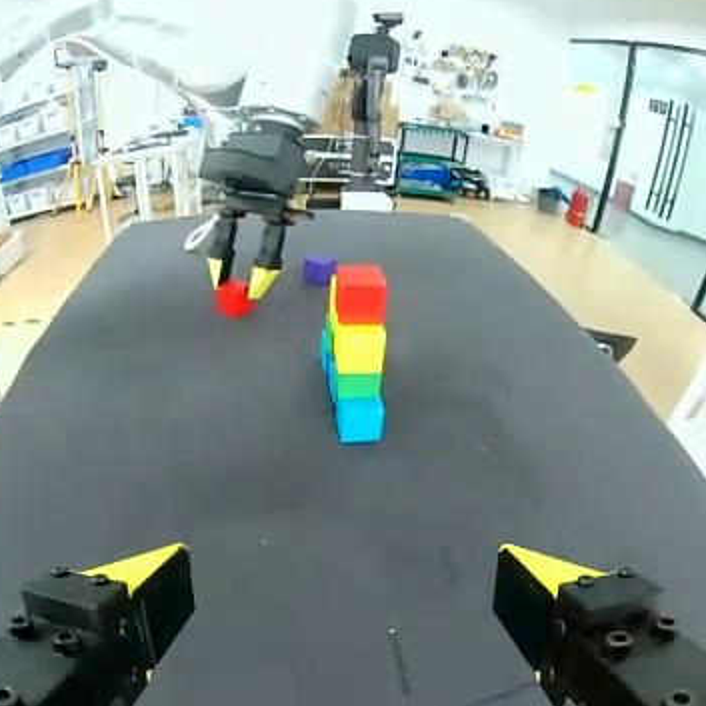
Tell me how far it is between the red cube @ x=361, y=283 and the small purple cube @ x=321, y=267. Use centimeters. 25.9
Verify: width of the red cube @ x=361, y=283 > 1cm? Yep.
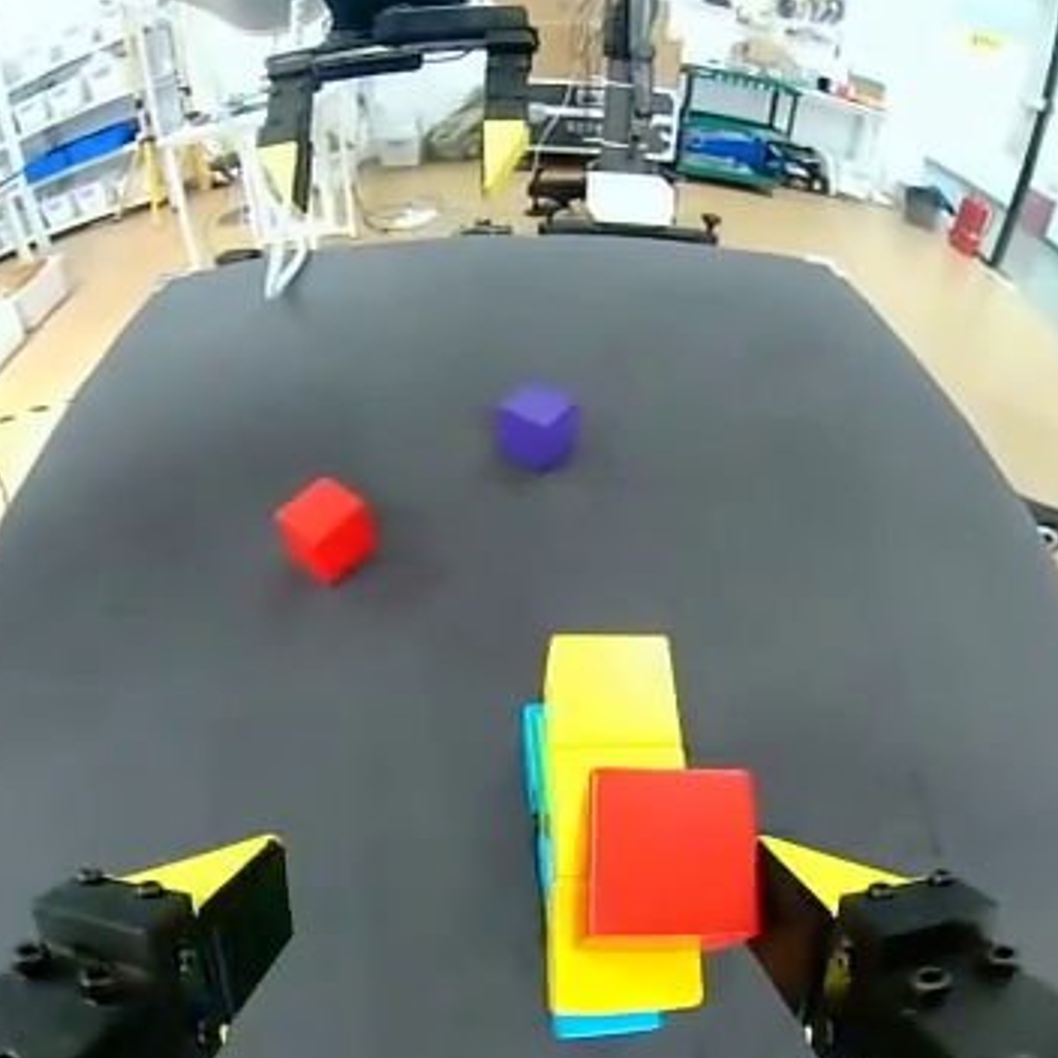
Tell me how far it is between the yellow cube @ x=611, y=683 and the small purple cube @ x=536, y=422. Use centimeters. 19.3
Verify: width of the small purple cube @ x=536, y=422 > 9cm? Nope.
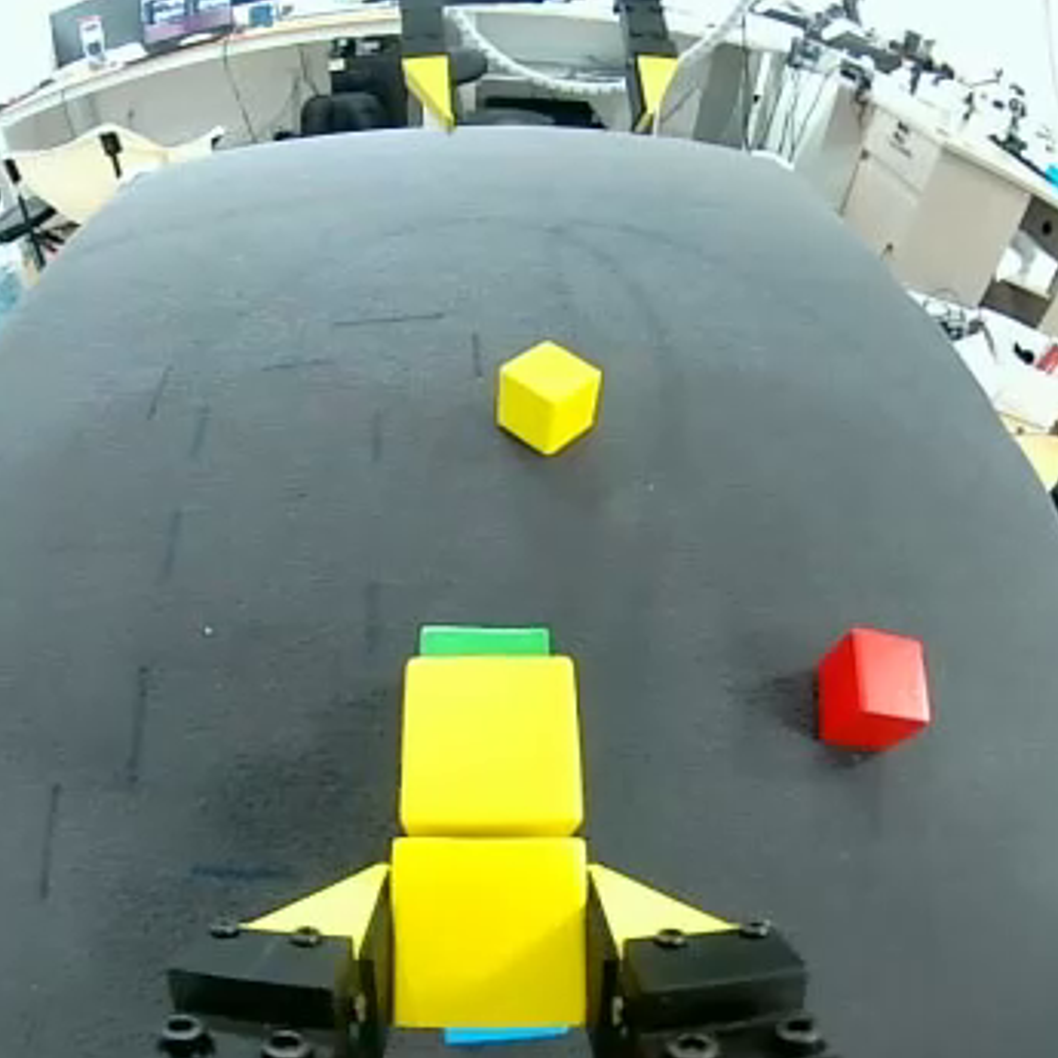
Tell me how far it is between the smooth yellow cube @ x=489, y=722 and the red cube @ x=875, y=670. Use centimeters. 14.8
Verify: width of the smooth yellow cube @ x=489, y=722 > 6.2cm? Nope.
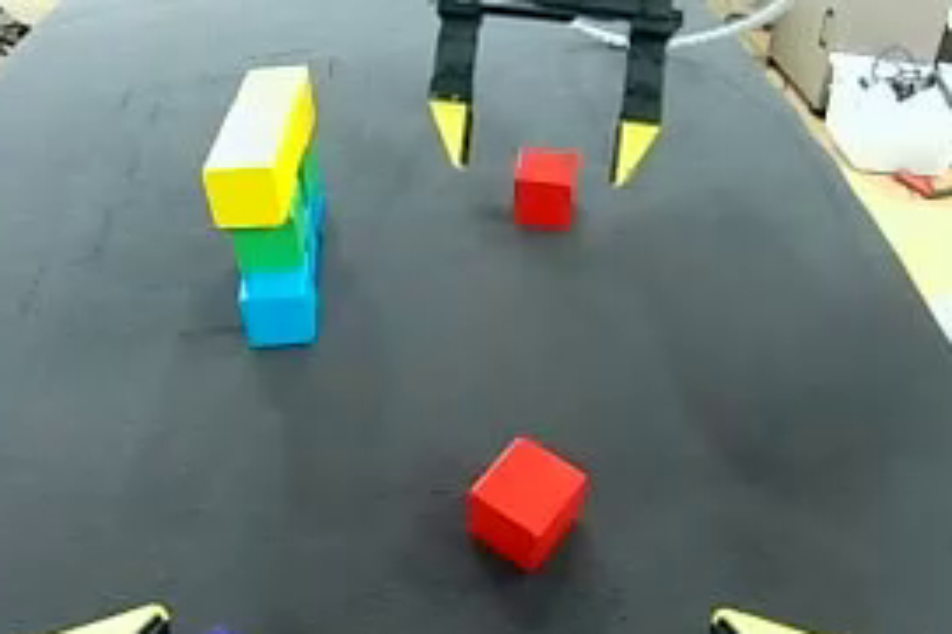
Tell me how far it is between the red cube @ x=530, y=495 and the placed yellow cube @ x=250, y=169. Use centimeters. 16.6
